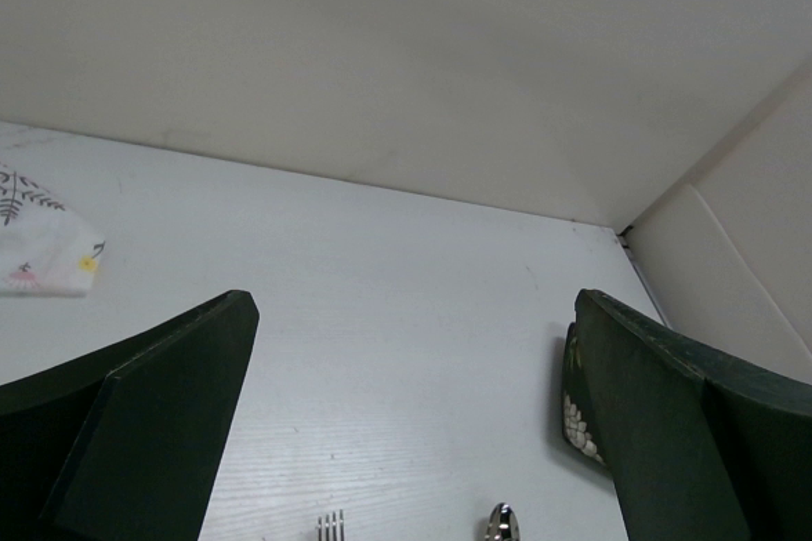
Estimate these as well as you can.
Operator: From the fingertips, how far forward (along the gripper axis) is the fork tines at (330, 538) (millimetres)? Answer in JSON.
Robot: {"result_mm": 8}
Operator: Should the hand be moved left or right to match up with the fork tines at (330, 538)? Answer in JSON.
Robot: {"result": "left"}
